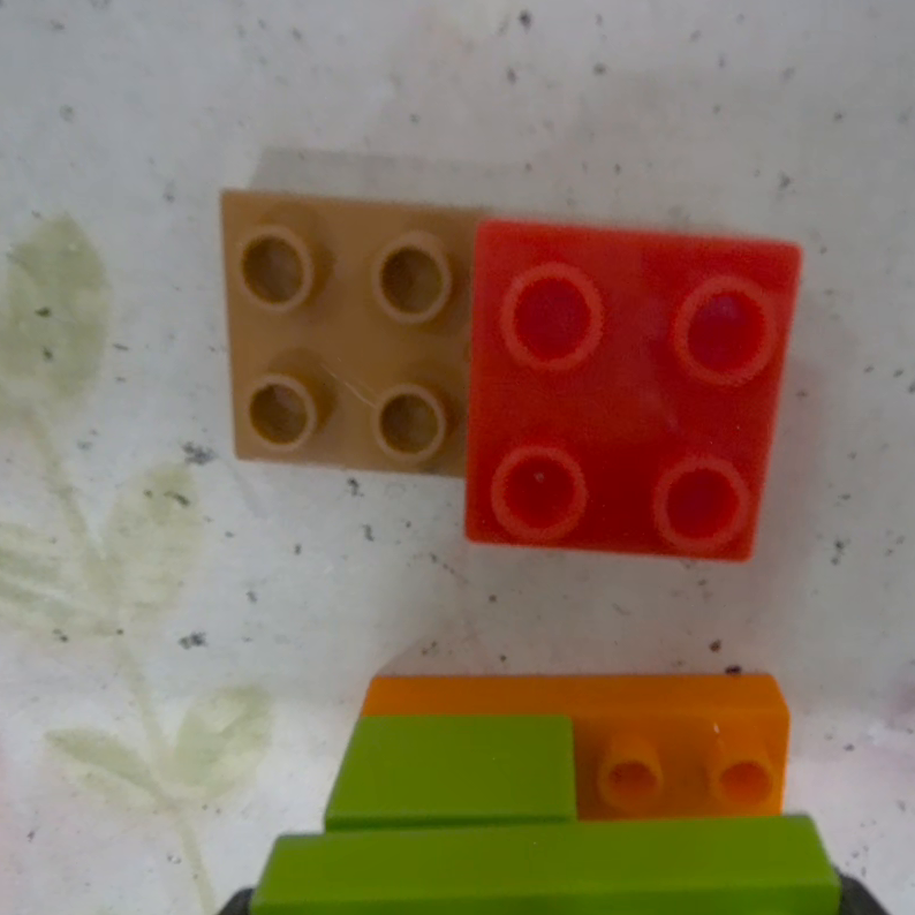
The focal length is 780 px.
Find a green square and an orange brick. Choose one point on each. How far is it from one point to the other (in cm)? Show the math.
Green square: at (452, 765), depth ~ 10.2 cm
Orange brick: at (686, 731), depth ~ 11.3 cm
Offset in the image plane ~ 3.3 cm
Depth offset = 11.3 - 10.2 = 1.1 cm
Total distance = sqrt(offset in the image plane**2 + depth offset**2) = sqrt(3.3**2 + 1.1**2) = 3.5 cm
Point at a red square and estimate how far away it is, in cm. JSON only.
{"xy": [632, 390], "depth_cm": 7.6}
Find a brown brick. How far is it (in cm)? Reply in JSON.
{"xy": [349, 322], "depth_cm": 9.5}
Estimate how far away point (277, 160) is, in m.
0.099
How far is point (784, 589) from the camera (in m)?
0.117
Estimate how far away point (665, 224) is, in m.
0.101
